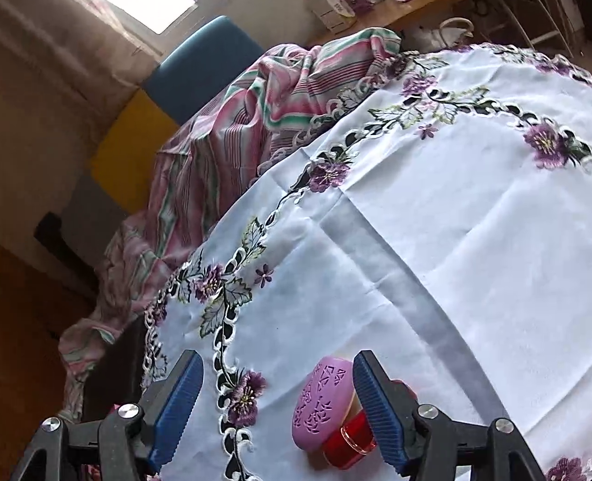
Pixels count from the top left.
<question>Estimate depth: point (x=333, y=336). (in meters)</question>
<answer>0.233</answer>
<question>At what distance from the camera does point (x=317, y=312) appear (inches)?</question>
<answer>10.2</answer>
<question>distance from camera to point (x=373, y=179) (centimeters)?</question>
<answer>30.8</answer>
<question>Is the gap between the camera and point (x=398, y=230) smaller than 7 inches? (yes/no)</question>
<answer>No.</answer>
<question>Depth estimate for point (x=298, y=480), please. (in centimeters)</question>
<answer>16.2</answer>
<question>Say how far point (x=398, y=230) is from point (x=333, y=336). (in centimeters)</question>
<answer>11.4</answer>
